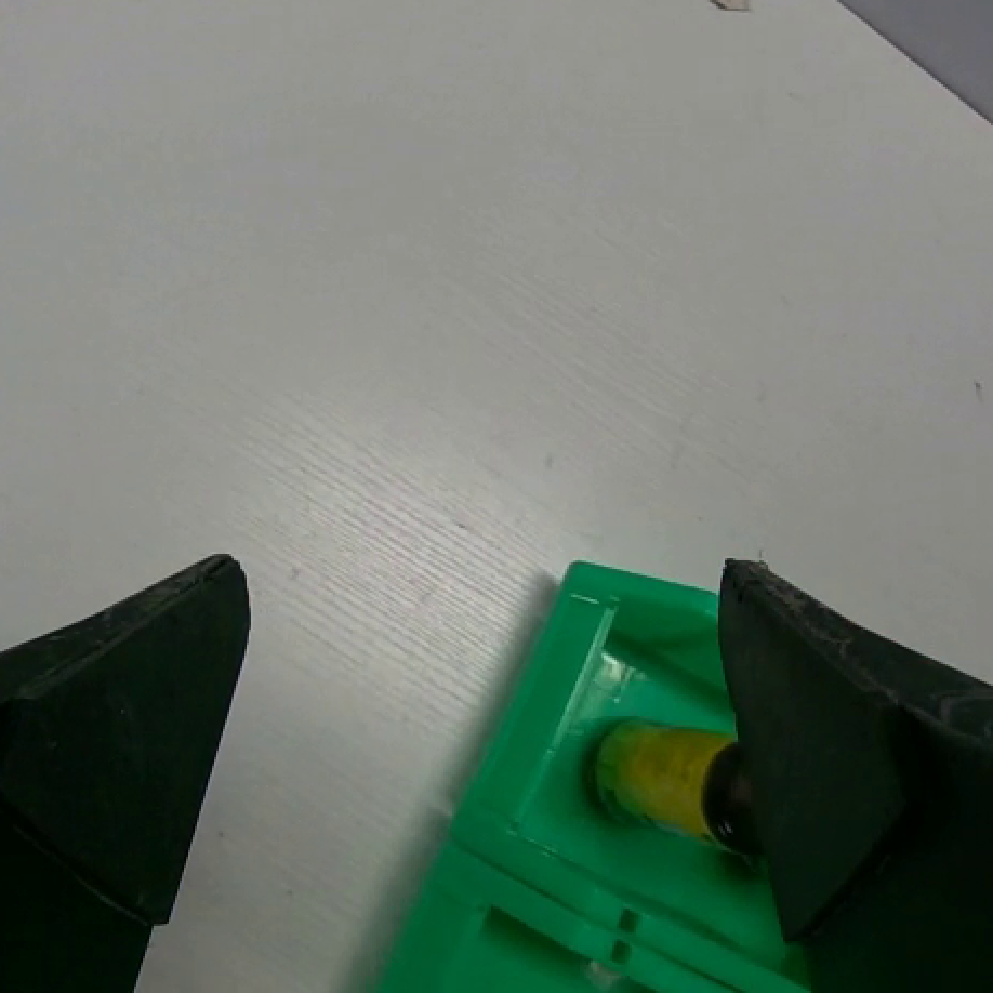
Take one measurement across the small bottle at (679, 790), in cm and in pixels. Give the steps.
True span ≈ 3.6 cm
Edges: (668, 829), (698, 730)
Span in pixels = √((698 − 668)² + (829 − 730)²) = 103 px
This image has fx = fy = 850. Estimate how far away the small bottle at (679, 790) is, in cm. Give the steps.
Depth = focal length × true span / span in pixels = 850 × 3.6 / 103 = 29.7 cm
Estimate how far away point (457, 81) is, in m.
0.424
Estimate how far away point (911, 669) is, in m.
0.093
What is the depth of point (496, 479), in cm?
38.4
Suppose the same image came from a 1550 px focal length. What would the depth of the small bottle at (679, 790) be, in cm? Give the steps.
Depth = focal length × true span / span in pixels = 1550 × 3.6 / 103 = 54.2 cm
